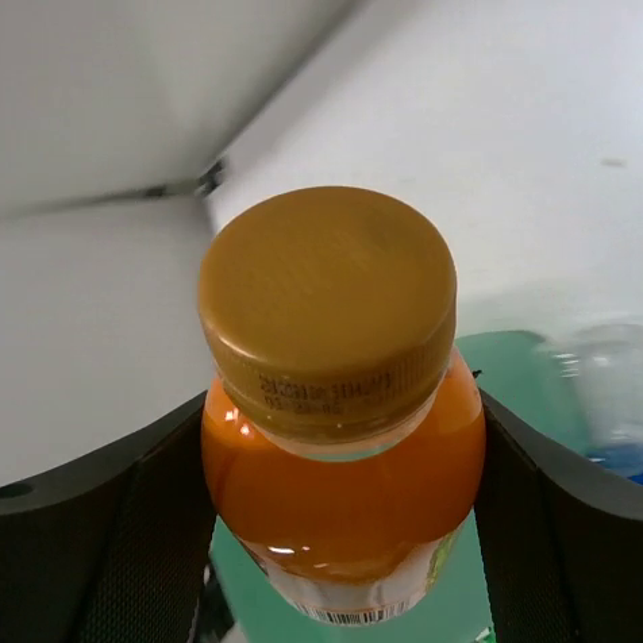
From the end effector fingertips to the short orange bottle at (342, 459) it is six centimetres.
